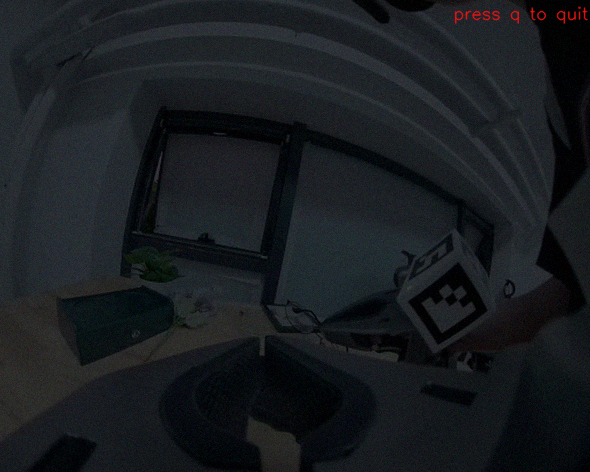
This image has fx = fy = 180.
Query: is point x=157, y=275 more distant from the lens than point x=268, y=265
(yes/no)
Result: No
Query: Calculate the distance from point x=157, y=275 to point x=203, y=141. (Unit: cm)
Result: 97.7
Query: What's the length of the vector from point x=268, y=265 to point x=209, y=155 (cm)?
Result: 80.9
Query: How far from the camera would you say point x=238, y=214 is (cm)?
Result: 111.9
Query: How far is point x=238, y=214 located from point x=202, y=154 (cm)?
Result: 47.2
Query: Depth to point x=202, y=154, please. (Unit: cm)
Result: 101.6
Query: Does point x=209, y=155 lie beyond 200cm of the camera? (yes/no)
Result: No
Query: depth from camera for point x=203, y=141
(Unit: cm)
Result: 100.6
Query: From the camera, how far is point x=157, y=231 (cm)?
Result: 98.6
